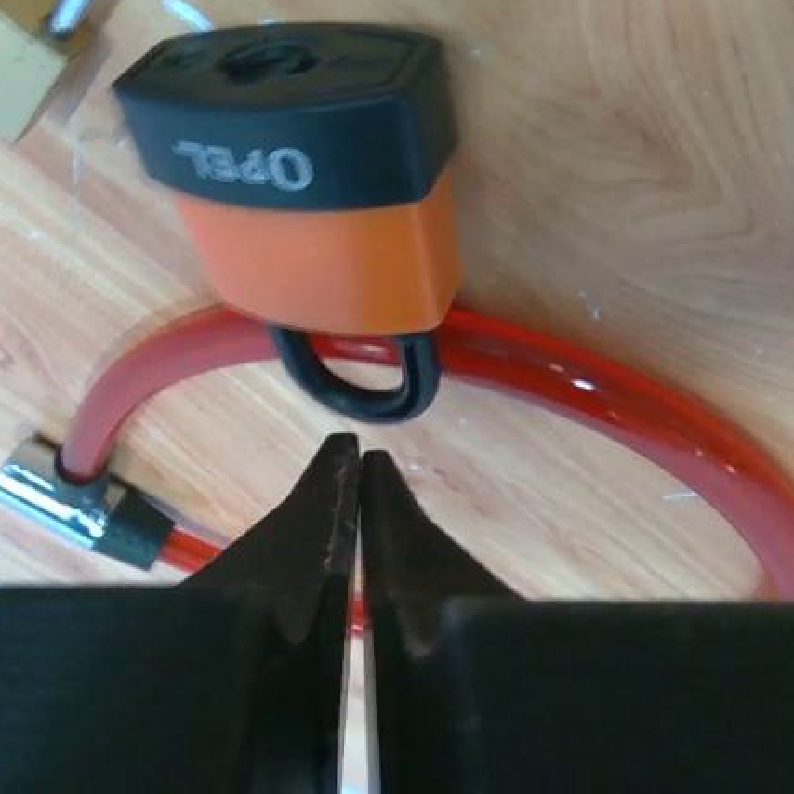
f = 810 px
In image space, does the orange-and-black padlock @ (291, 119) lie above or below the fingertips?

Above.

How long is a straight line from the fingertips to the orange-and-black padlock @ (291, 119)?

7.1 cm.

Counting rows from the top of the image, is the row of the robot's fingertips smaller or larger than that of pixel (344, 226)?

Larger.

